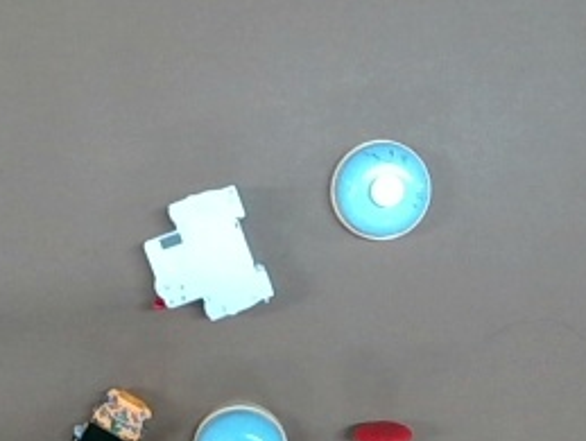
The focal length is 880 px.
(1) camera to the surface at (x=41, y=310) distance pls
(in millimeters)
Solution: 579mm.
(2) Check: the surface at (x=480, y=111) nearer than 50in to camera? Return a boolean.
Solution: True
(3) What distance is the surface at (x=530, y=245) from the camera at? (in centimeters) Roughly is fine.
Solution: 59cm.
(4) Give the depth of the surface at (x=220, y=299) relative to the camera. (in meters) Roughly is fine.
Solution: 0.55m.
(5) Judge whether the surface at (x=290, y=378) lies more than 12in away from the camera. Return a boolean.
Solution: True
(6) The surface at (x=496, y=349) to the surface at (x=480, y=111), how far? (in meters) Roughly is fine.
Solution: 0.16m.
